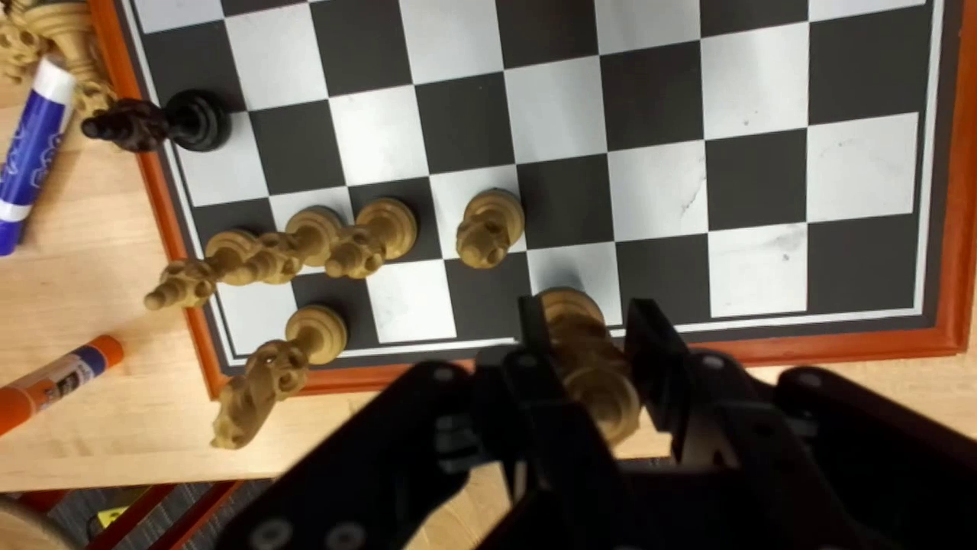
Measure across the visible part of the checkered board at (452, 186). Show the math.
Actual size: about 34.7 cm
Endpoints: (170, 186), (946, 186)
Size in pixels = 946 - 170 = 776 px
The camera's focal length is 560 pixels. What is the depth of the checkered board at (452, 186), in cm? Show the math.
Depth = focal length * actual size / size in pixels = 560 * 34.7 / 776 = 25.0 cm
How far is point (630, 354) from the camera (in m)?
0.171
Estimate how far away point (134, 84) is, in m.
0.271
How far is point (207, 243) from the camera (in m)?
0.282
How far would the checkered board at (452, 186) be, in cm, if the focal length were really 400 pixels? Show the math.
Depth = focal length * actual size / size in pixels = 400 * 34.7 / 776 = 17.9 cm
